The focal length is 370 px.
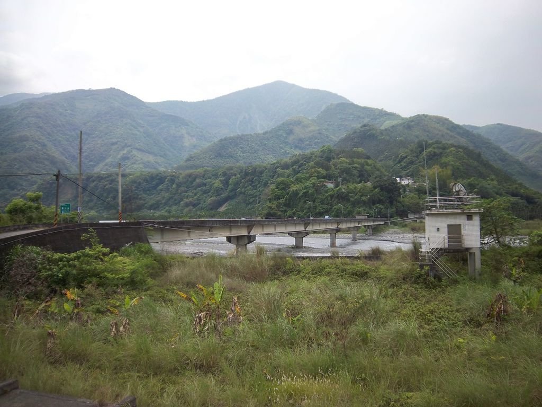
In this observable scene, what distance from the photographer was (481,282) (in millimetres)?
19375

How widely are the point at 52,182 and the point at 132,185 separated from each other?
2155 cm

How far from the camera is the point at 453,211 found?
22.4 m

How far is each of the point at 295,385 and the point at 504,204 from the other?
26.2 meters

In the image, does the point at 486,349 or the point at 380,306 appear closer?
the point at 486,349

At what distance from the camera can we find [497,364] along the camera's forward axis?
22.0 feet

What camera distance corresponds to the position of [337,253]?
98.0 ft

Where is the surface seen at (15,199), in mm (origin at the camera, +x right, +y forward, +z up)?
(-21675, 31609, 337)

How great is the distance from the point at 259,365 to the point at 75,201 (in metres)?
51.3

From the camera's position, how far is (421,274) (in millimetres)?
20562

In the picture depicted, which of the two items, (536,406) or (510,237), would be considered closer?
(536,406)

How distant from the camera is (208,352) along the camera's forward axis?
7.07 metres

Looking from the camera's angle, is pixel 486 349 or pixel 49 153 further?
pixel 49 153

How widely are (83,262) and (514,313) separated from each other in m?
13.9

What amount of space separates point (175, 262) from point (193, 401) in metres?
15.5

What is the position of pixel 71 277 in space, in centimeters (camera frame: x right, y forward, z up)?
(-674, 1255, -251)

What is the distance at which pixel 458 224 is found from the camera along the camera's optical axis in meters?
22.8

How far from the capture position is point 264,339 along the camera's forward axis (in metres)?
7.93

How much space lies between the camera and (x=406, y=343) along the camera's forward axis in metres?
7.97

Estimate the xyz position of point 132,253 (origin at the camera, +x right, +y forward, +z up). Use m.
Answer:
(-6.90, 18.48, -2.46)

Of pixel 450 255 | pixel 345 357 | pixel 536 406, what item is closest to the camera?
pixel 536 406

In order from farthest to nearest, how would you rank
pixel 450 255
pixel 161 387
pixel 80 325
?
pixel 450 255 → pixel 80 325 → pixel 161 387

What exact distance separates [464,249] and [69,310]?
70.0 feet
